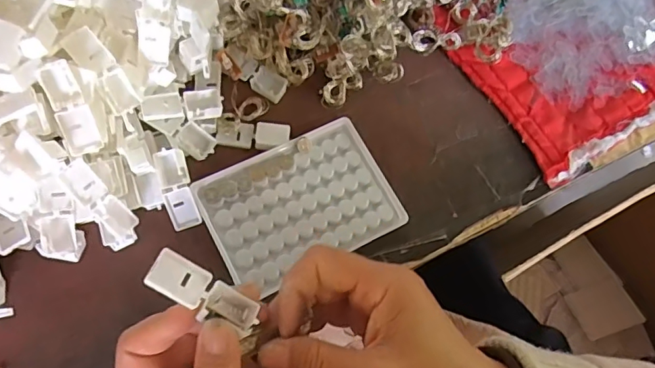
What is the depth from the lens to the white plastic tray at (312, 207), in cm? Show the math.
Edges: (215, 244), (377, 164)
Actual size across the view ~ 12.9 cm
Size in pixels = sqrt((377 - 215)**2 + (244 - 164)**2) = 181 px
Focal length ~ 500 px
Depth = focal length * actual size / size in pixels = 500 * 12.9 / 181 = 35.6 cm
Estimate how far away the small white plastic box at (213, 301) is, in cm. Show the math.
Edges: (152, 265), (252, 328)
Actual size across the view ~ 5.7 cm
Size in pixels = sqrt((252 - 152)**2 + (328 - 265)**2) = 118 px
Depth = focal length * actual size / size in pixels = 500 * 5.7 / 118 = 24.2 cm
